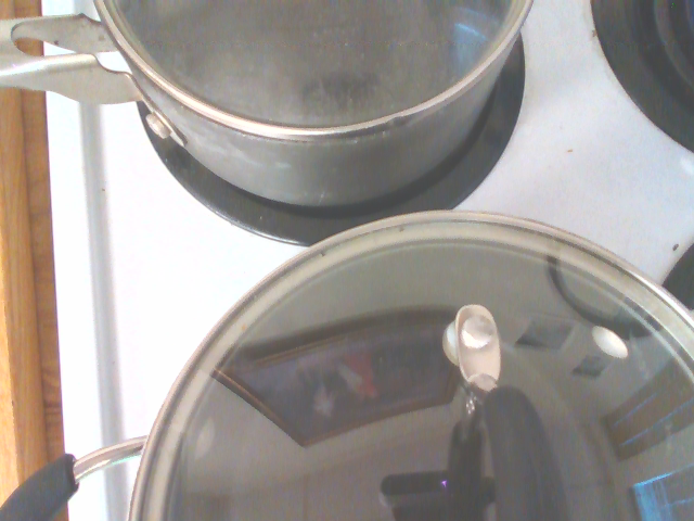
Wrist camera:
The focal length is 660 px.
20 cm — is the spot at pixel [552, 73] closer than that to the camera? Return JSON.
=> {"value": false}
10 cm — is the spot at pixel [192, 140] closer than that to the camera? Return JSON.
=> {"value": false}
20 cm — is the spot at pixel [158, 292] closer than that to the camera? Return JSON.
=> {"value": false}
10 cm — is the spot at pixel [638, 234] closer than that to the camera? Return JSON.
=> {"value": false}
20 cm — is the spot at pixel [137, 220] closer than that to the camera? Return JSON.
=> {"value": false}
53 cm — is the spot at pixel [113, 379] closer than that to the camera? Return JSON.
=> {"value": true}
